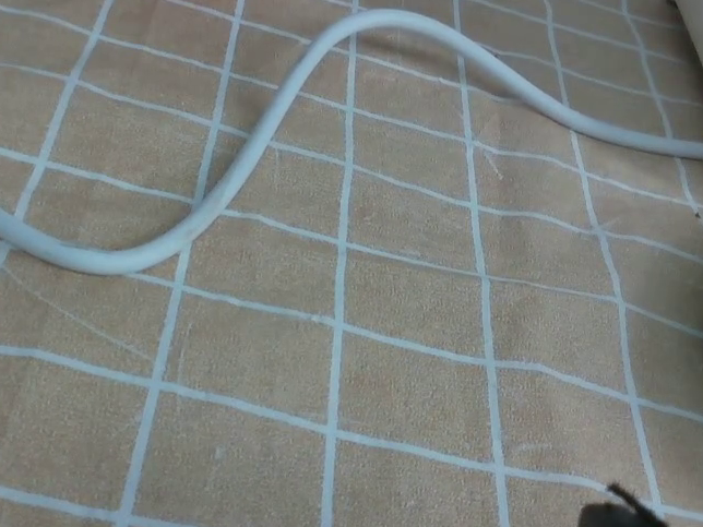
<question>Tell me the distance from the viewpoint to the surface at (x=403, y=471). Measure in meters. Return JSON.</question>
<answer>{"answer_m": 0.26}</answer>
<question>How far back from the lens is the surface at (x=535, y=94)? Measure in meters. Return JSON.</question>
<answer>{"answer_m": 0.42}</answer>
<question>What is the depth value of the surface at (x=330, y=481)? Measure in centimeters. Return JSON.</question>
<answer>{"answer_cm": 25}</answer>
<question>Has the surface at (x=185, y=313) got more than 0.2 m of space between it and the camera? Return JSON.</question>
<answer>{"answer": true}</answer>
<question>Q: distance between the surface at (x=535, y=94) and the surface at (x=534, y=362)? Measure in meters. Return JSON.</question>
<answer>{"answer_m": 0.16}</answer>
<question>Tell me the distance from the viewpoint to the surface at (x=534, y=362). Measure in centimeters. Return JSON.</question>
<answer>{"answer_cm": 31}</answer>
